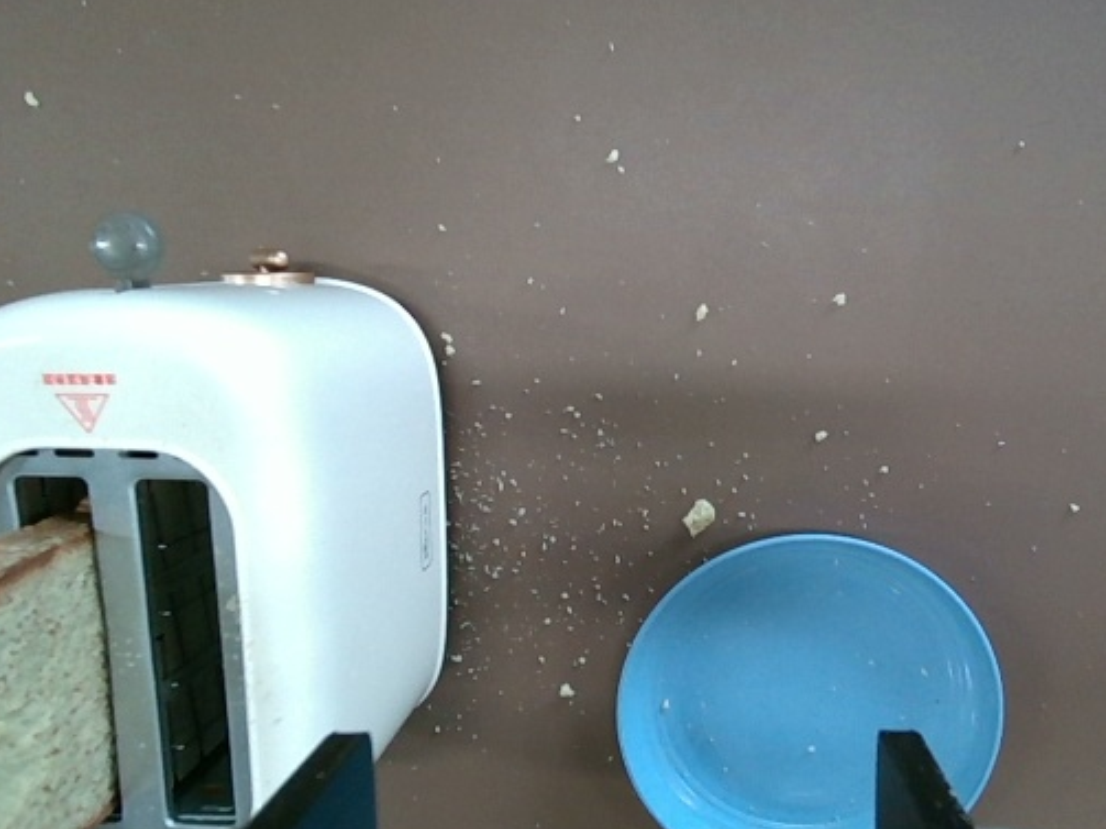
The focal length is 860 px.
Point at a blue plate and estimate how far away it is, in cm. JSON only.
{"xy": [799, 647], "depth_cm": 44.7}
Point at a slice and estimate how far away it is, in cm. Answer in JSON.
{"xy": [42, 720], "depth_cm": 27.1}
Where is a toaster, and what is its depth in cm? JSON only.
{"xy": [242, 423], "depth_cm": 27.6}
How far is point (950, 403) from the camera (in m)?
0.43
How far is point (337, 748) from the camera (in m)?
0.14
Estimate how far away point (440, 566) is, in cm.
42.9
